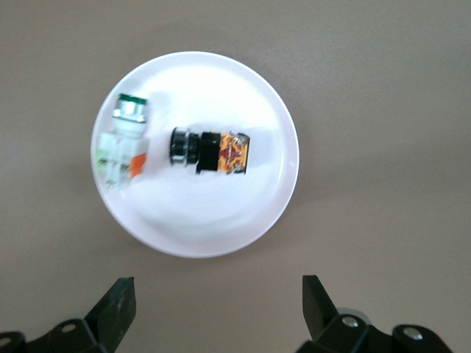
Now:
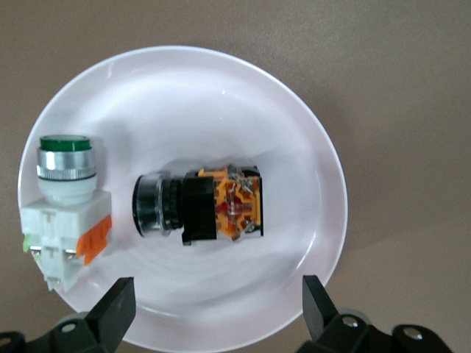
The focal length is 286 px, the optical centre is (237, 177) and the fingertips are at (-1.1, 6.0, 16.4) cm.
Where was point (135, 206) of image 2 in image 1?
[172, 144]
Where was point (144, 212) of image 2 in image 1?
[177, 148]
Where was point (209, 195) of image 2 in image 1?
[217, 143]
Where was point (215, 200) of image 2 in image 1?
[220, 147]
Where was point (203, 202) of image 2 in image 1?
[213, 147]
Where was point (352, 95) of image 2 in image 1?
[311, 100]
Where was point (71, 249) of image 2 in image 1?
[127, 163]
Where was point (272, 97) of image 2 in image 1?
[263, 93]
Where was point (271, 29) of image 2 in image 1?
[267, 53]
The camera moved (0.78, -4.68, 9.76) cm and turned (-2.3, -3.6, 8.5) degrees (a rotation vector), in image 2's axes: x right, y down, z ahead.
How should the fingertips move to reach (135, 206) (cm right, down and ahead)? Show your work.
In image 1: (172, 144)
Lens distortion: small
Corrected for the turn = (172, 144) rotated by (2.3, 3.6, -8.5) degrees = (185, 141)
Shift in y = 141 - 206 = -65 px
Pixels from centre = 141 - 177 = -36 px
Depth = (focal length * move down - pixels from centre * move ahead) / shift = (286 * (-4.68) - (-36) * 9.76) / (-65) = (-1338.48 - (-351.36)) / (-65) = -987.12 / (-65) = 15.2 cm
Right of the camera = (x - centre x) * depth / focal length = (135 - 237) * 15.2 / 286 = -5.4 cm
Down from the camera = (y - centre y) * depth / focal length = (206 - 177) * 15.2 / 286 = 1.5 cm
From the fingertips = (right, down, depth) - fingertips = (-5.4, 1.5, 15.2) - (-1.1, 6.0, 16.4) = (-4.3, -4.5, -1.2) cm
Would the fingertips close on that exact spot? no
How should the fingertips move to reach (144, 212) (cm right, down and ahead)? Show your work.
In image 1: (177, 148)
Lens distortion: small
Corrected for the turn = (177, 148) rotated by (2.3, 3.6, -8.5) degrees = (191, 145)
Shift in y = 145 - 212 = -67 px
Pixels from centre = 145 - 177 = -32 px
Depth = (focal length * move down - pixels from centre * move ahead) / shift = (286 * (-4.68) - (-32) * 9.76) / (-67) = (-1338.48 - (-312.32)) / (-67) = -1026.16 / (-67) = 15.3 cm
Right of the camera = (x - centre x) * depth / focal length = (144 - 237) * 15.3 / 286 = -5.0 cm
Down from the camera = (y - centre y) * depth / focal length = (212 - 177) * 15.3 / 286 = 1.9 cm
From the fingertips = (right, down, depth) - fingertips = (-5.0, 1.9, 15.3) - (-1.1, 6.0, 16.4) = (-3.9, -4.1, -1.1) cm
Would the fingertips close on that exact spot? no
